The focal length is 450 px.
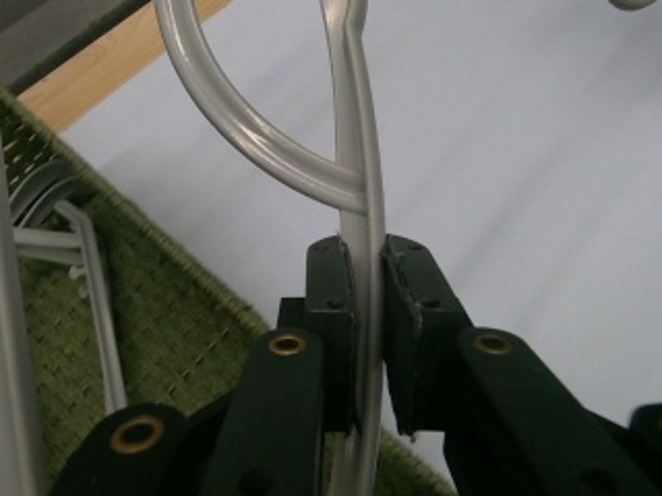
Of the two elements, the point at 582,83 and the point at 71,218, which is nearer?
the point at 71,218

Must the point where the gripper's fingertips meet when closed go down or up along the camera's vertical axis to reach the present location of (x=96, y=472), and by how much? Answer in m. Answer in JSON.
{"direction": "down", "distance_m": 0.019}

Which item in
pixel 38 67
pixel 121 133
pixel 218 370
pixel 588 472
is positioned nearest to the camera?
pixel 588 472

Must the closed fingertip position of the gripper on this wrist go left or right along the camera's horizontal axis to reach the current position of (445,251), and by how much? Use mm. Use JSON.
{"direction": "right", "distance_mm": 79}

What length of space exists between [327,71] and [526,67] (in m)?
0.18

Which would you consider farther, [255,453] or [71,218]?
[71,218]

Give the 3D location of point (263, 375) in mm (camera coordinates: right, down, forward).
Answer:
(-10, 19, 66)

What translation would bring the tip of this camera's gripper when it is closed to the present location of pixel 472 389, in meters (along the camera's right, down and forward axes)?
(0.014, 0.013, -0.047)

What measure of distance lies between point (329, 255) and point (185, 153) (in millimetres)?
316

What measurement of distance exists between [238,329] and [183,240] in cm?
8.8

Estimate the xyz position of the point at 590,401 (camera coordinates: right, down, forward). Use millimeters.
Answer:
(168, 100, 293)

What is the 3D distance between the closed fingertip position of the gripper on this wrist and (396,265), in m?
0.02

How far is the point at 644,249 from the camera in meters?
0.34

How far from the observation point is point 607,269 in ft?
1.08

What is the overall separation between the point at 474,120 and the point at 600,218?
0.13 meters

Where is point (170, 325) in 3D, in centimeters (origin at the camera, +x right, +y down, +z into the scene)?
(-11.2, 5.4, 31.0)

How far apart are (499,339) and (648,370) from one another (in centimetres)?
29.7

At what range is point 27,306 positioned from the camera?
317 millimetres

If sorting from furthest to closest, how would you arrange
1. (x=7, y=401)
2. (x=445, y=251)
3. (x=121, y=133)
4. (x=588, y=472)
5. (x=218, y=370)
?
(x=121, y=133)
(x=445, y=251)
(x=218, y=370)
(x=7, y=401)
(x=588, y=472)

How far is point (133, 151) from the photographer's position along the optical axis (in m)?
0.38

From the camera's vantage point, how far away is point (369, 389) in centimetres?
9.6

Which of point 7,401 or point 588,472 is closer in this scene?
point 588,472

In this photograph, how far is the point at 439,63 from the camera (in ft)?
1.36

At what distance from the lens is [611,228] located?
343mm

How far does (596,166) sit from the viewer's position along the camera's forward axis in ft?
1.20

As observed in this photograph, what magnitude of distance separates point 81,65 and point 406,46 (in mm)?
320

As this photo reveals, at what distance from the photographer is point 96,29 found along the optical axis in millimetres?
1296
